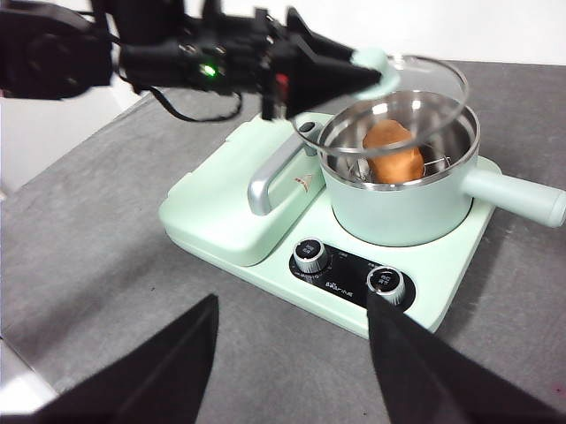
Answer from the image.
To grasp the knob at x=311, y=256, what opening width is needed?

3.4 centimetres

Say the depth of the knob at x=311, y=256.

39.6 centimetres

